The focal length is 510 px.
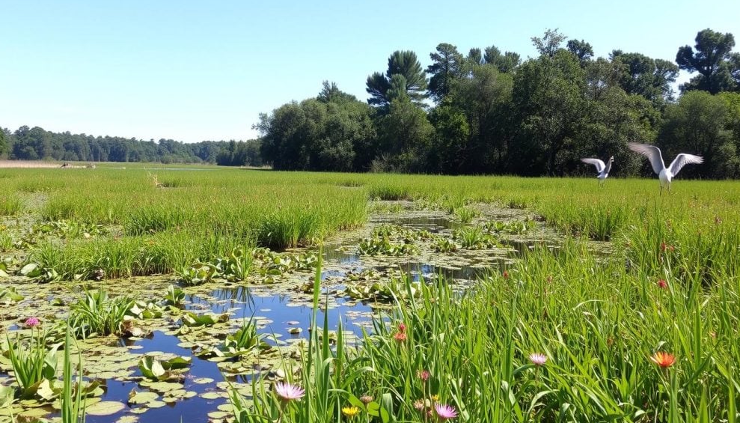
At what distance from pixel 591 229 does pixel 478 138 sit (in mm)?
34795

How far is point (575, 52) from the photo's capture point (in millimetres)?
51019

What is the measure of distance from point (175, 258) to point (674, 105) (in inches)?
1680

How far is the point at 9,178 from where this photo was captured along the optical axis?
75.0ft

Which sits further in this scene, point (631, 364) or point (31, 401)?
point (31, 401)

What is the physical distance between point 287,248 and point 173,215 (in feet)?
7.24

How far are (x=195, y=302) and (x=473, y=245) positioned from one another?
15.0 ft

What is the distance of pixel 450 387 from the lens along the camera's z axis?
6.63 feet

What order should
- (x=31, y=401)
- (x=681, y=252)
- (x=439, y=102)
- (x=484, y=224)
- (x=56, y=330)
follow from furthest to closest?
1. (x=439, y=102)
2. (x=484, y=224)
3. (x=681, y=252)
4. (x=56, y=330)
5. (x=31, y=401)

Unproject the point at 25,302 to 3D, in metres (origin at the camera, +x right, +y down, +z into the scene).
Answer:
(-3.32, 0.87, 4.88)

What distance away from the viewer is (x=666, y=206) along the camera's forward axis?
908 centimetres

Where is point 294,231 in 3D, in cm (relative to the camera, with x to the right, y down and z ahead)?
(-127, 34, 856)

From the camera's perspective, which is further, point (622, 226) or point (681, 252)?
point (622, 226)

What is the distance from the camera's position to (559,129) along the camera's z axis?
35620mm

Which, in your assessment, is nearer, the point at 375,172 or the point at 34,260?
the point at 34,260

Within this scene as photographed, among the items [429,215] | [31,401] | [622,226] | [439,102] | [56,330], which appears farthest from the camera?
[439,102]

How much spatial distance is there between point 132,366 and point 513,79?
4191 centimetres

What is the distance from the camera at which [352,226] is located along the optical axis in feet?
36.2

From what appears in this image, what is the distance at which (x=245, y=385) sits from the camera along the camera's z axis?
3098 mm

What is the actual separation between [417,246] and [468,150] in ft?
121

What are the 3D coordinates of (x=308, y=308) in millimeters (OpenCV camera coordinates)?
(-598, 940, 4953)

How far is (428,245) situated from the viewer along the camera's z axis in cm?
834

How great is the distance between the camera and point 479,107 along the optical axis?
43.3 meters
